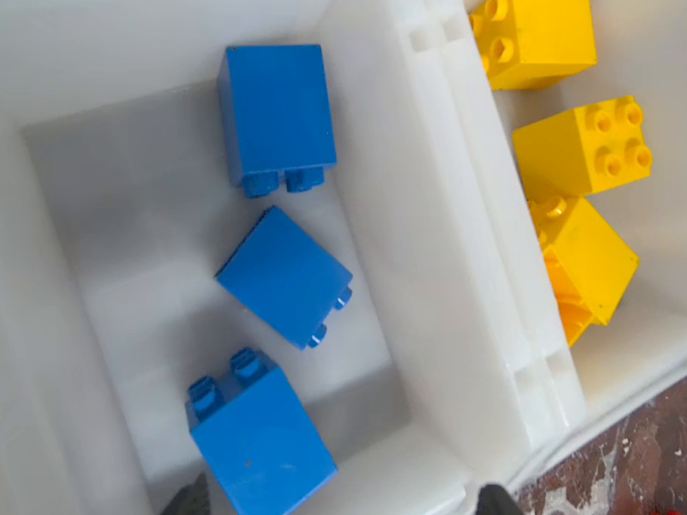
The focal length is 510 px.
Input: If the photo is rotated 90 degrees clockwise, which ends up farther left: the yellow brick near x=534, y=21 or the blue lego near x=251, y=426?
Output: the blue lego
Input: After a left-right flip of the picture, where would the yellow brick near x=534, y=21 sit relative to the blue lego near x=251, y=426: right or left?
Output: left
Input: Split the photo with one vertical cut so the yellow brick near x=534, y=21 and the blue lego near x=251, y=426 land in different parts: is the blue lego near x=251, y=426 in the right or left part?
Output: left
